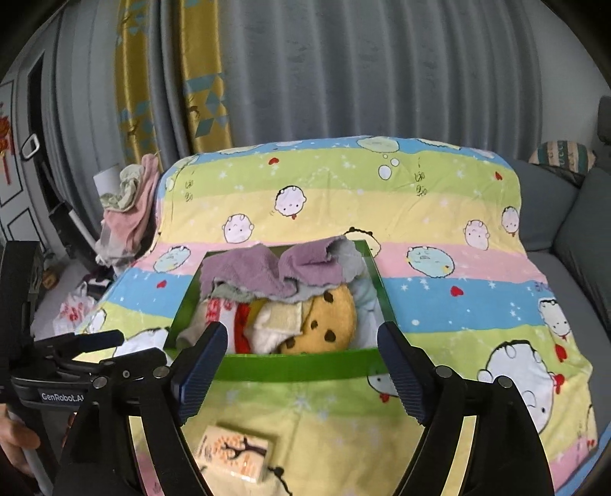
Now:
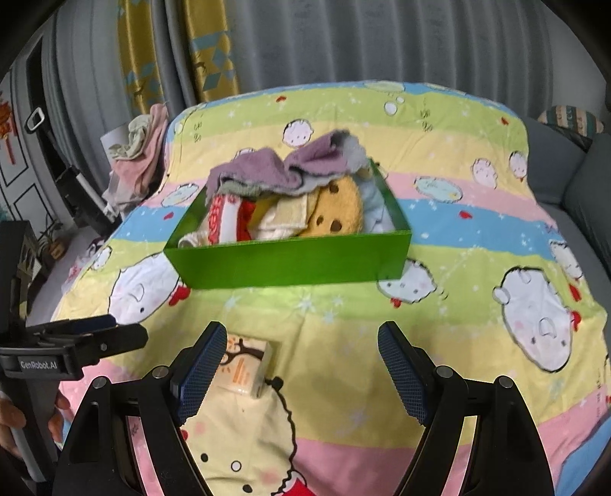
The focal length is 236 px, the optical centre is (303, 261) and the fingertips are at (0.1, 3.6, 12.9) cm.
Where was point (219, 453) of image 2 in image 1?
out of view
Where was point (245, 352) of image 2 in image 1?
[250, 449]
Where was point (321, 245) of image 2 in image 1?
[316, 358]
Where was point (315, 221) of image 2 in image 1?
[310, 323]
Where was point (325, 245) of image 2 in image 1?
[320, 359]
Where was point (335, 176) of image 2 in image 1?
[330, 286]
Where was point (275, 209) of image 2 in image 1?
[270, 308]
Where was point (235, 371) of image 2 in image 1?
[243, 465]
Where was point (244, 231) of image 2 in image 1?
[241, 337]
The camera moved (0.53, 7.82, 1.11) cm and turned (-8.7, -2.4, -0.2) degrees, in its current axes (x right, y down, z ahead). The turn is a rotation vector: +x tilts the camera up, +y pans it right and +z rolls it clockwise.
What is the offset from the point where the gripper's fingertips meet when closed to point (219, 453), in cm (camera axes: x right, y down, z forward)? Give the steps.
Same point in image 1: out of view, so can't triangulate
Estimated depth ≈ 14.0 cm
Right of the camera ≈ -7.1 cm
Down from the camera ≈ 16.2 cm
Offset = (right, down, depth) - fingertips = (-7.1, 16.2, 14.0) - (0.1, 3.6, 12.9) = (-7.2, 12.6, 1.1) cm
Between the fingers? no
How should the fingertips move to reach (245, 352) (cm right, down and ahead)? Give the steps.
Same point in image 1: (250, 449)
Lens distortion: too large to triangulate
Estimated depth ≈ 19.0 cm
Right of the camera ≈ -5.0 cm
Down from the camera ≈ 7.9 cm
Offset = (right, down, depth) - fingertips = (-5.0, 7.9, 19.0) - (0.1, 3.6, 12.9) = (-5.1, 4.3, 6.1) cm
Between the fingers? no
